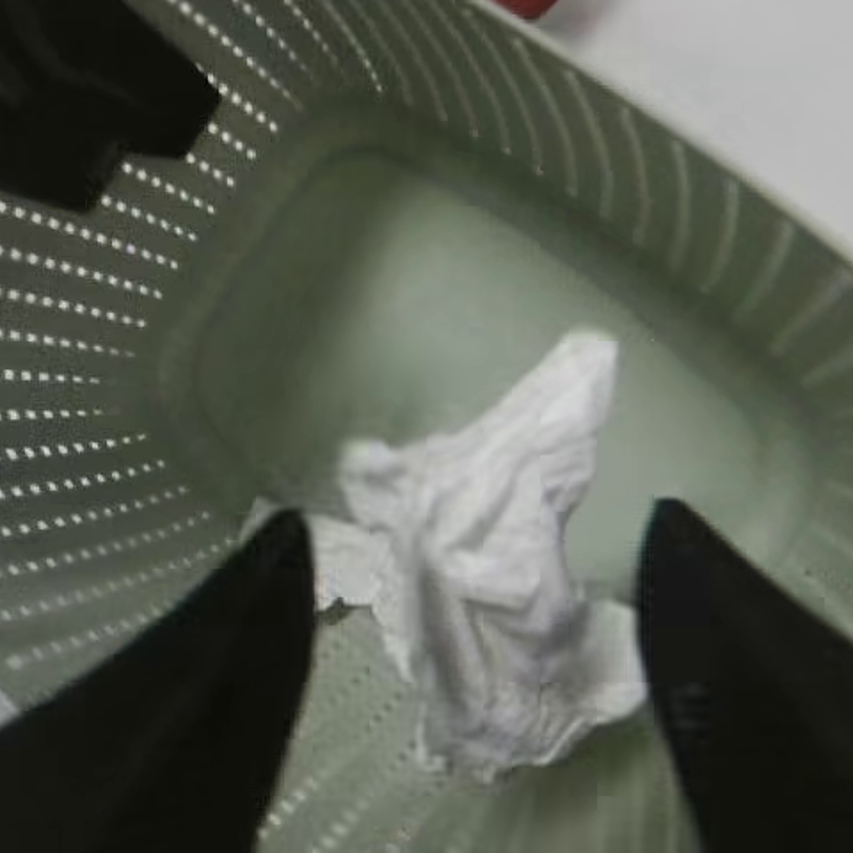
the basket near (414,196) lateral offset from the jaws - 1.9 cm to the left
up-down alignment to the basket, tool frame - 0.6 cm up
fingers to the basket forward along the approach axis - 22.6 cm
